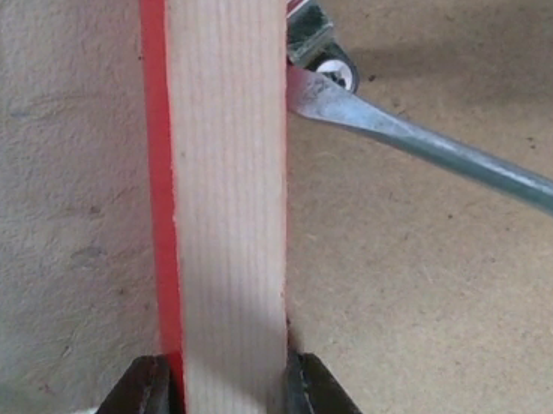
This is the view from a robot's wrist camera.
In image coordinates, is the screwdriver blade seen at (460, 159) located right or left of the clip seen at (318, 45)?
right

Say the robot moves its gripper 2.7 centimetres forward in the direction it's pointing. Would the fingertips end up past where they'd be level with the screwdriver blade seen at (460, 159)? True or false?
true

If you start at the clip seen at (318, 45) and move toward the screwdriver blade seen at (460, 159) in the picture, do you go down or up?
down

